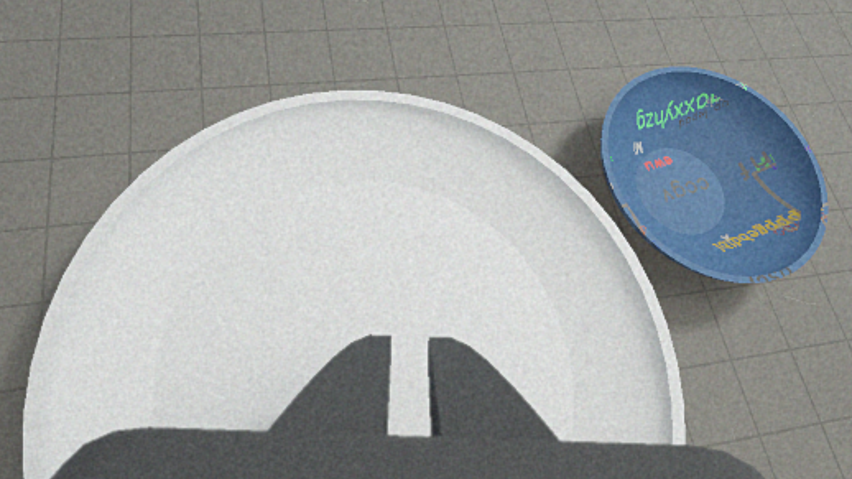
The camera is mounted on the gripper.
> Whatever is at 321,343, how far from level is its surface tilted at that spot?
Approximately 0 degrees.
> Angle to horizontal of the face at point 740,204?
Approximately 33 degrees.
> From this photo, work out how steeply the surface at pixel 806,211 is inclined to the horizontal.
Approximately 58 degrees.
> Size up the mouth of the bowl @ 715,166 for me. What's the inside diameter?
Approximately 9 centimeters.
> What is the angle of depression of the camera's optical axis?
Approximately 67 degrees.
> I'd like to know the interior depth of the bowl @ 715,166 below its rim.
Approximately 2 centimeters.
